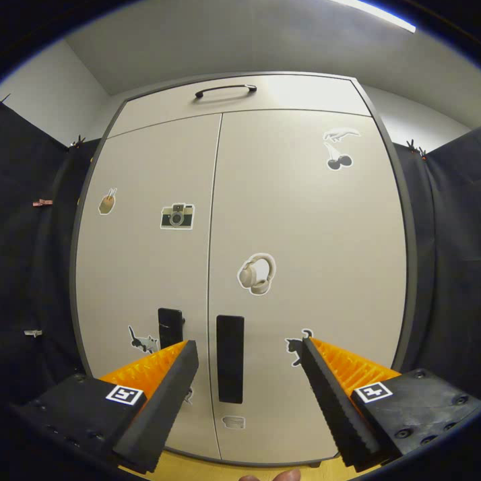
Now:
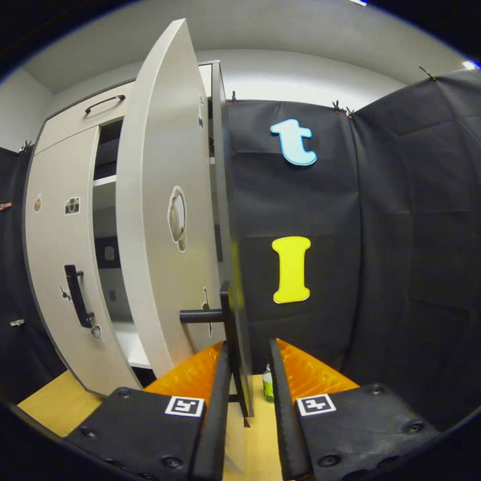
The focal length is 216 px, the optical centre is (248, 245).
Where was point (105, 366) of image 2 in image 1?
hidden
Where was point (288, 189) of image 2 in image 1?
hidden
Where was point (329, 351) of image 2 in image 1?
hidden
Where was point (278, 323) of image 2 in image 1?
hidden
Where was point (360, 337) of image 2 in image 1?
hidden
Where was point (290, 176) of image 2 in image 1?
hidden
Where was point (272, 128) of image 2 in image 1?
hidden
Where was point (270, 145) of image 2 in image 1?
hidden
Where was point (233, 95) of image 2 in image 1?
hidden
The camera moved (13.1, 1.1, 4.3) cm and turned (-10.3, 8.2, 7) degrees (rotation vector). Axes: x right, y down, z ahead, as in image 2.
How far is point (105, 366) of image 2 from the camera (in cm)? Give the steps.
In image 1: hidden, so can't triangulate
Depth: about 36.3 cm
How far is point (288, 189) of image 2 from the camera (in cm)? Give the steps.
In image 1: hidden, so can't triangulate
Depth: about 99.4 cm
